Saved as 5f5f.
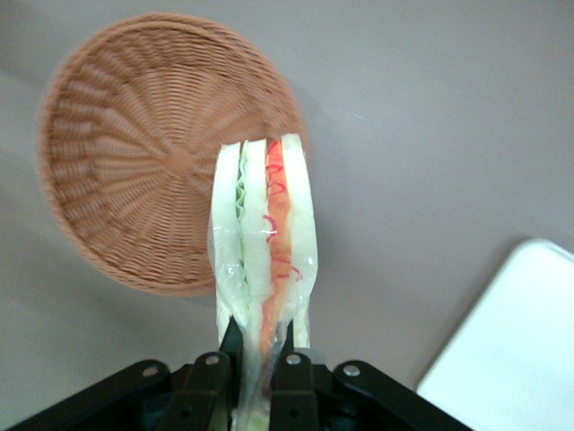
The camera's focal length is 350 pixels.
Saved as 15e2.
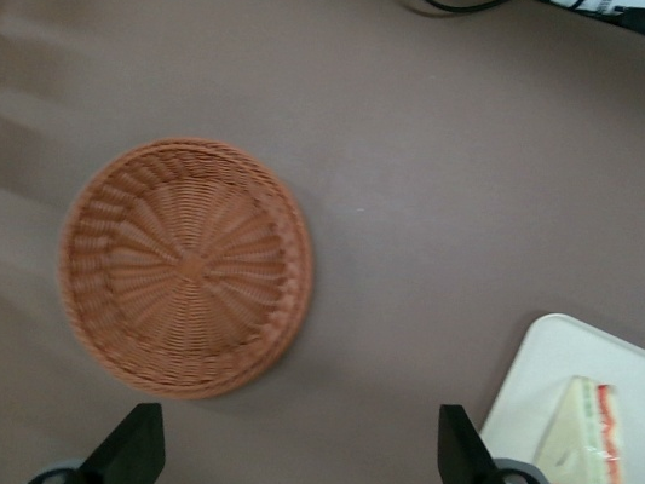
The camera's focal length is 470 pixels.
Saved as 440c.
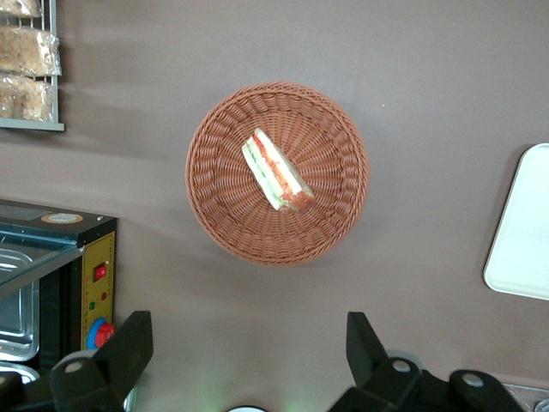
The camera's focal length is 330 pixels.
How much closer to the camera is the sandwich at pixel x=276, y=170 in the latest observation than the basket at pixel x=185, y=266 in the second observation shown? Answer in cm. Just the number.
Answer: 9.2
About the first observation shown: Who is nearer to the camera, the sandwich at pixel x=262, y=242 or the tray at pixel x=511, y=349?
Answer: sandwich
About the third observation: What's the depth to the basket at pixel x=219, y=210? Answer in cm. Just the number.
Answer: 58.1
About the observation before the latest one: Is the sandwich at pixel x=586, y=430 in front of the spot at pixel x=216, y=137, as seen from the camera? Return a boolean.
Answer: True
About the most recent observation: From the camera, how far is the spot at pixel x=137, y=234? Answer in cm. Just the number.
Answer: 62.0
